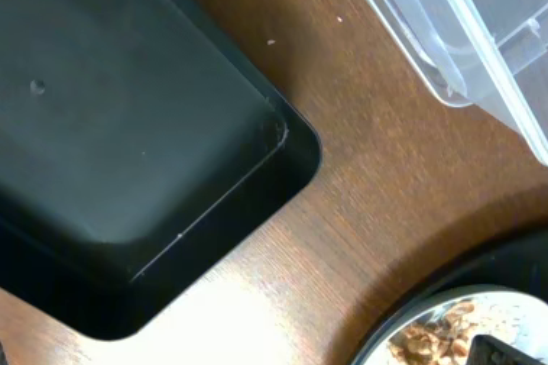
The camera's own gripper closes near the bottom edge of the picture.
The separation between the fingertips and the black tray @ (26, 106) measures 215mm.
